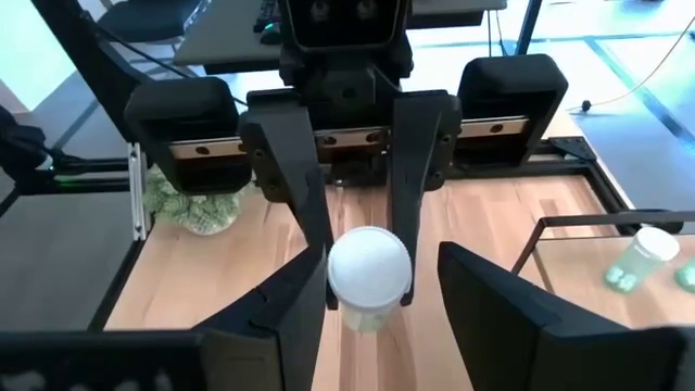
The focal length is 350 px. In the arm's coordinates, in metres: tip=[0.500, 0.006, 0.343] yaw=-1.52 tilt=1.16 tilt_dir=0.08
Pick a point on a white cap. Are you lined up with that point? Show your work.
White cap: at (370, 273)
Spot straight below the gripper: (388, 255)
Offset right in the picture ~ -0.005 m
Offset up in the picture ~ -0.005 m
Picture right, in the arm's axes = (cos(yaw), sin(yaw)) = (cos(-1.52), sin(-1.52)) = (0.051, -0.999)
Picture up, in the arm's axes = (-sin(yaw), cos(yaw)) = (0.999, 0.051)
Move = offset right * picture right + offset up * picture up = -0.005 * (0.051, -0.999) + (-0.005) * (0.999, 0.051) = (-0.005, 0.005) m
Target = tip + move = (0.500, 0.006) + (-0.005, 0.005) = (0.495, 0.011) m
Length of the move = sqrt((-0.005)**2 + 0.005**2) = 0.007 m
Lined up (within 0.02 m)? 0.007 < 0.02, so yes
